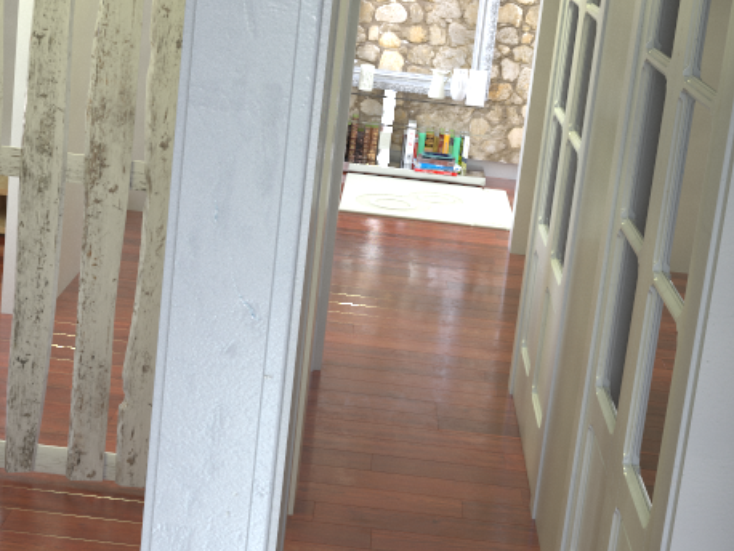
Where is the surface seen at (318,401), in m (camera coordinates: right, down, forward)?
(-0.19, 0.48, 5.46)

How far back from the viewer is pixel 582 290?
4141mm

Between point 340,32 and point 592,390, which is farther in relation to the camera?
point 340,32

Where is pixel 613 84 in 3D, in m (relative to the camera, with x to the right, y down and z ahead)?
(0.69, -0.54, 3.96)

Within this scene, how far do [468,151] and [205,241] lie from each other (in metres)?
8.59

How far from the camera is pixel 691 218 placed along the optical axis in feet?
25.7

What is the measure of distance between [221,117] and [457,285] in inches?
233

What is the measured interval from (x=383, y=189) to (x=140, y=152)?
1835mm

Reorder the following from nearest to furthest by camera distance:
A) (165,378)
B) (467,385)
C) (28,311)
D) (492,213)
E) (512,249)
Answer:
1. (165,378)
2. (28,311)
3. (467,385)
4. (512,249)
5. (492,213)

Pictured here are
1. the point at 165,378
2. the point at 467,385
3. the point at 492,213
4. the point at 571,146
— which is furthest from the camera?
the point at 492,213

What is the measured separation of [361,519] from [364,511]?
6 centimetres

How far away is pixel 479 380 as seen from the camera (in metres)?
5.88

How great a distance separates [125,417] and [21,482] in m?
0.39

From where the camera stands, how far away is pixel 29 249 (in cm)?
433

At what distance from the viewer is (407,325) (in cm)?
647

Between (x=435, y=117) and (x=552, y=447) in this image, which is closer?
(x=552, y=447)

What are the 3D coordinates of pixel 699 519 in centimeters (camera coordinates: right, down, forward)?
(62, 45, 269)

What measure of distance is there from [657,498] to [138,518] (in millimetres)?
2031

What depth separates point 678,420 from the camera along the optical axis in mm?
2694

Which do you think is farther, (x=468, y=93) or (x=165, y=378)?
(x=468, y=93)

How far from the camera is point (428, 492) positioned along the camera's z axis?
4778 millimetres

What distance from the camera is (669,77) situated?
10.4ft

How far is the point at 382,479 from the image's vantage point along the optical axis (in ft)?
15.9
